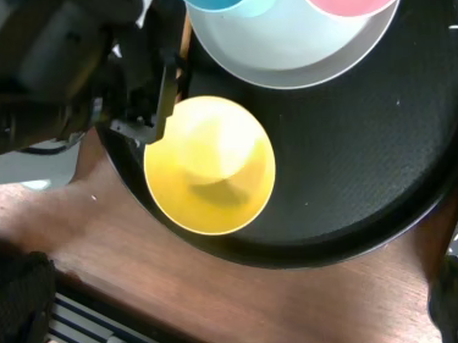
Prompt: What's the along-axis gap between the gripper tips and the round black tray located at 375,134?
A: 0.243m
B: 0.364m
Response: A

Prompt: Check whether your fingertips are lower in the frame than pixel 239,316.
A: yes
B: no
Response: B

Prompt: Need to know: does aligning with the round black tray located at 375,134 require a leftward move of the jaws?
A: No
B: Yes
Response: A

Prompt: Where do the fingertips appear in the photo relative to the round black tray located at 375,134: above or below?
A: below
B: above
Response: A

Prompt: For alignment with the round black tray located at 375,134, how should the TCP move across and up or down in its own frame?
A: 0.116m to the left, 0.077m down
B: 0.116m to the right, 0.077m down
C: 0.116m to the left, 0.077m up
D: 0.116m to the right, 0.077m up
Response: B

